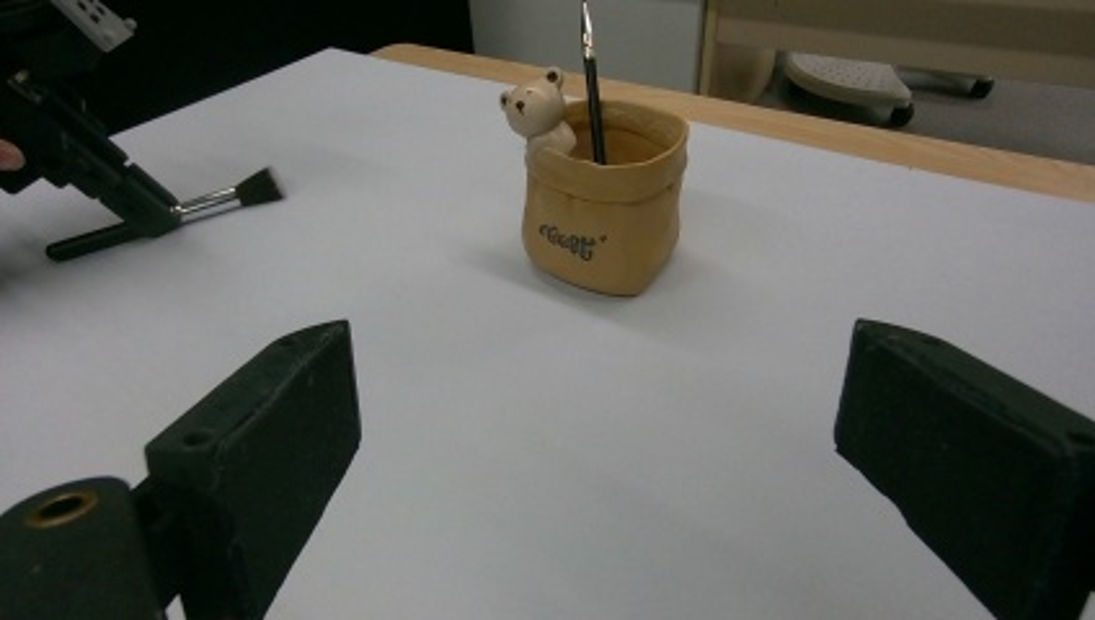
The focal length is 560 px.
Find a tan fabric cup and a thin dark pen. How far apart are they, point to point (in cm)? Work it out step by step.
Tan fabric cup: pixel (603, 210), depth ≈ 25.7 cm
Thin dark pen: pixel (595, 99), depth ≈ 28.7 cm
Offset in the image plane ≈ 6.2 cm
Depth offset = 28.7 - 25.7 = 3.0 cm
Straight-line distance = √(offset in the image plane² + depth offset²) = √(6.2² + 3.0²) = 6.9 cm
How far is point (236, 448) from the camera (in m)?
0.06
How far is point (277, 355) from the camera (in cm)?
7.8
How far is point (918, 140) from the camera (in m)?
0.43
